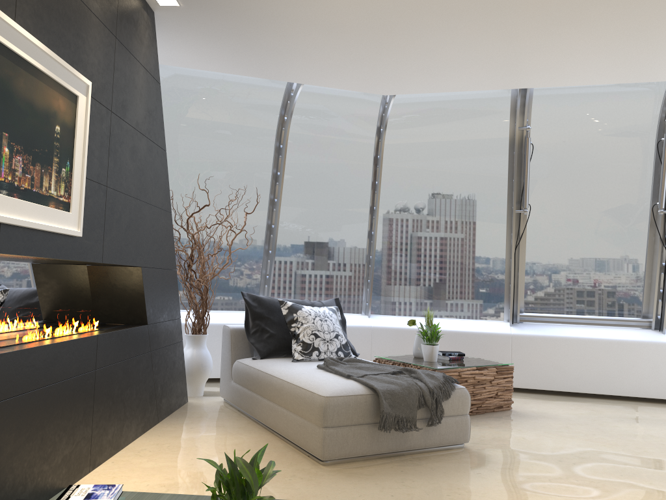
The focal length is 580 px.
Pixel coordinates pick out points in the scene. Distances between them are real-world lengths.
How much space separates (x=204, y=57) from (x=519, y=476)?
12.6 ft

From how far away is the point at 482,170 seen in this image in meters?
6.48

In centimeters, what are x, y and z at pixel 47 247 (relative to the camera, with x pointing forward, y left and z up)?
(266, 132, 1)

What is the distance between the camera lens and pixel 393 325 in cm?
663

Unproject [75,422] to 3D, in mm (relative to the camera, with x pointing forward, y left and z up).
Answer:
(2994, 1339, -896)

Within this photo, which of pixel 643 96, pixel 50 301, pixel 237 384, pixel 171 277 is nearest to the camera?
pixel 50 301

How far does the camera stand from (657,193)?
6.05m

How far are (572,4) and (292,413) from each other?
3.18 m

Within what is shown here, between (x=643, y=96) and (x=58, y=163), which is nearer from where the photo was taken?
(x=58, y=163)

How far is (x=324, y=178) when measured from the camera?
21.8ft

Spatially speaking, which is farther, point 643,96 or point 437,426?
point 643,96

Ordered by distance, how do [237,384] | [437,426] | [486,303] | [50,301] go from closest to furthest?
1. [50,301]
2. [437,426]
3. [237,384]
4. [486,303]

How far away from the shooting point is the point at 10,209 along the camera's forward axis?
7.67 feet

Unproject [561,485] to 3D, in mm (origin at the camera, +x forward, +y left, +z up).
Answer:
(3270, -1296, -1333)

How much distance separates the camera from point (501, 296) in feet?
22.1

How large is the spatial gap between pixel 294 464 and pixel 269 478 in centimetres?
161

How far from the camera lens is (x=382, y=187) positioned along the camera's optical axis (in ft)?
22.4

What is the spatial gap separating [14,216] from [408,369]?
2682mm

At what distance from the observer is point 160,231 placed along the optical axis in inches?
167

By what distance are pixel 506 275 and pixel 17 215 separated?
539 centimetres

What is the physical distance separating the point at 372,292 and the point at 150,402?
3.53 meters

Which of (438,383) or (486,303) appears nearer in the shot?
(438,383)

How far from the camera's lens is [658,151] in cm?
582
